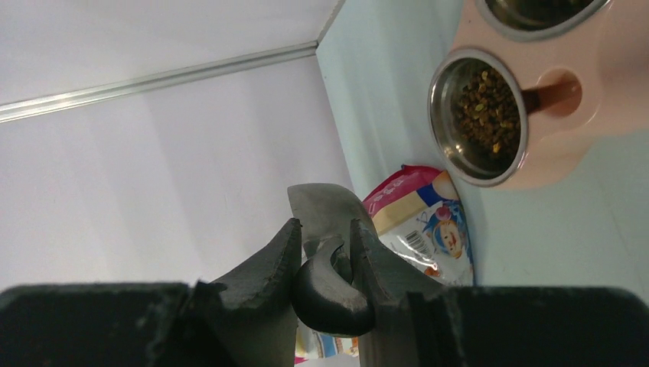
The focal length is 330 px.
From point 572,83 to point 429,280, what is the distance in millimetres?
227

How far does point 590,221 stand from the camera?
0.940 feet

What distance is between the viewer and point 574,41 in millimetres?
207

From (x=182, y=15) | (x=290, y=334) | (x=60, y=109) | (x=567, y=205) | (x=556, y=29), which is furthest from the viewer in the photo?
(x=60, y=109)

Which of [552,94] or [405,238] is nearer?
[552,94]

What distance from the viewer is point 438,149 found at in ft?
1.244

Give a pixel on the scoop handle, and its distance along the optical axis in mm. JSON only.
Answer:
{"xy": [337, 287], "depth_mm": 97}

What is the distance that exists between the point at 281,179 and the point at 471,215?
56.4cm

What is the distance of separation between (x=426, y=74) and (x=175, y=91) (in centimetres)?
64.9

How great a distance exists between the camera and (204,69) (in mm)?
827

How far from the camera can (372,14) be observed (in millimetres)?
538

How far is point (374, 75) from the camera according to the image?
591 mm

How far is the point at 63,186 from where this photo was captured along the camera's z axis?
30.55 inches

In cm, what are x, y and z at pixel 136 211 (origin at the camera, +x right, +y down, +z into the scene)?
(-47.6, 6.9, 81.6)

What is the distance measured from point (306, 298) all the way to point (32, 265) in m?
0.973

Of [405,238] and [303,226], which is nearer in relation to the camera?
[303,226]

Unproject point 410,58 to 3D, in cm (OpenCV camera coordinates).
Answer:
(12.0, -18.1, 47.3)

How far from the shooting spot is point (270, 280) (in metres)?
0.079
